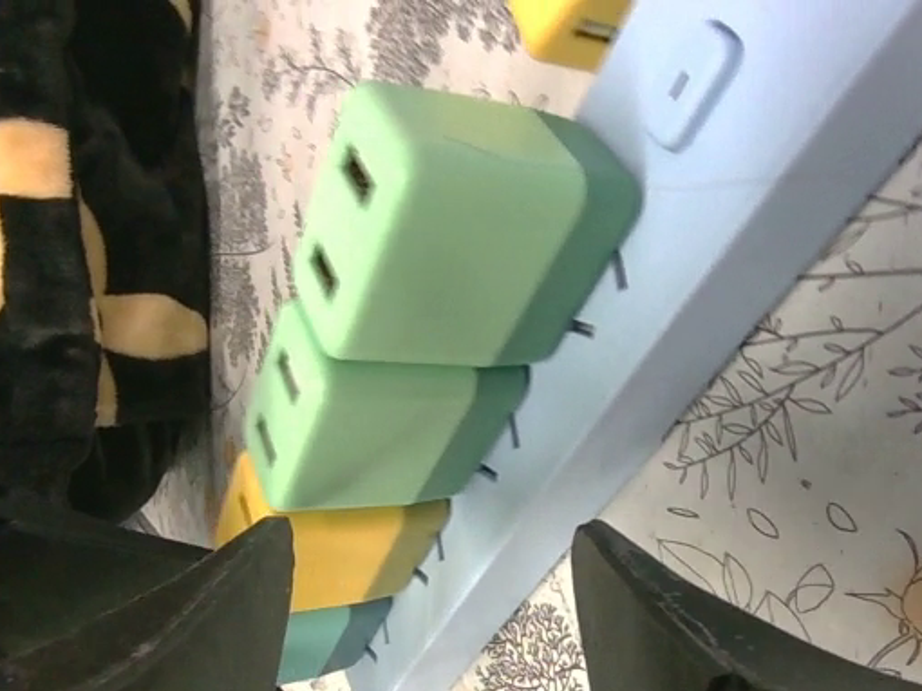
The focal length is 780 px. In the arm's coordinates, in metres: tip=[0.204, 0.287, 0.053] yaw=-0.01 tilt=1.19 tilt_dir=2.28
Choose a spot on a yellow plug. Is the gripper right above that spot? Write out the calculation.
Yellow plug: pixel (362, 547)
Where the gripper would land: (537, 524)
Offset right in the image ≈ -0.033 m
Offset up in the image ≈ -0.008 m
Image right, in the arm's axes = (cos(yaw), sin(yaw)) = (cos(-0.01), sin(-0.01)) = (1.000, -0.010)
Image up, in the arm's axes = (-sin(yaw), cos(yaw)) = (0.010, 1.000)
Move = offset right · image right + offset up · image up = -0.033 · (1.000, -0.010) + (-0.008) · (0.010, 1.000) = (-0.033, -0.008) m
New position = tip + move = (0.204, 0.287) + (-0.033, -0.008) = (0.171, 0.279) m
Length of the move = √((-0.033)² + (-0.008)²) = 0.034 m
Lined up (within 0.02 m)? 0.034 ≥ 0.02, so no
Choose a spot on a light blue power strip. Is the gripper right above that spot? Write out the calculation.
Light blue power strip: pixel (762, 104)
Where the gripper would land: (537, 524)
Offset right in the image ≈ 0.053 m
Offset up in the image ≈ 0.070 m
Image right, in the arm's axes = (cos(yaw), sin(yaw)) = (cos(-0.01), sin(-0.01)) = (1.000, -0.010)
Image up, in the arm's axes = (-sin(yaw), cos(yaw)) = (0.010, 1.000)
Move = offset right · image right + offset up · image up = 0.053 · (1.000, -0.010) + 0.070 · (0.010, 1.000) = (0.054, 0.069) m
New position = tip + move = (0.204, 0.287) + (0.054, 0.069) = (0.258, 0.356) m
Length of the move = √(0.054² + 0.069²) = 0.088 m
Lined up (within 0.02 m)? 0.088 ≥ 0.02, so no
